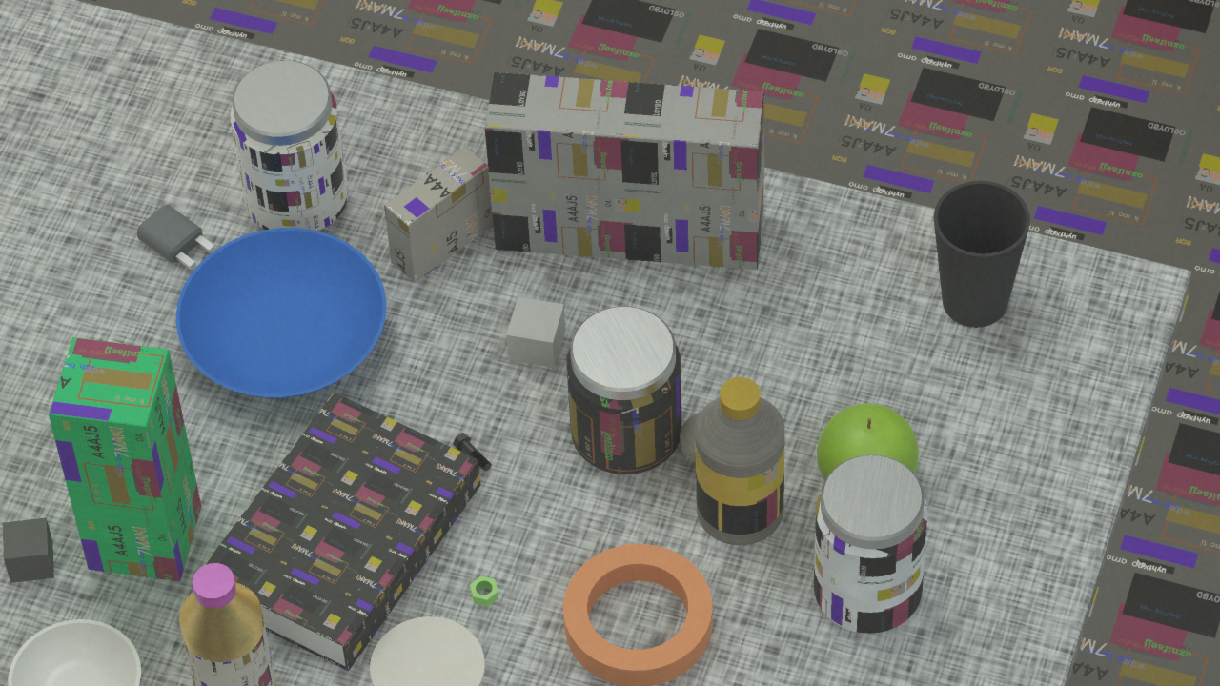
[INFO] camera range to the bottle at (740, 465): 2.84 m.
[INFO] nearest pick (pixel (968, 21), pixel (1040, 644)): Pixel (1040, 644).
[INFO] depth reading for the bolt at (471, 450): 2.97 m.
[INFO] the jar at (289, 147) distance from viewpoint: 3.02 m.
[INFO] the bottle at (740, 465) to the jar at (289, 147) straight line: 0.46 m.
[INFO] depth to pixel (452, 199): 3.04 m.
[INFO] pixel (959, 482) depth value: 2.95 m.
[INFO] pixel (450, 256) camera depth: 3.09 m.
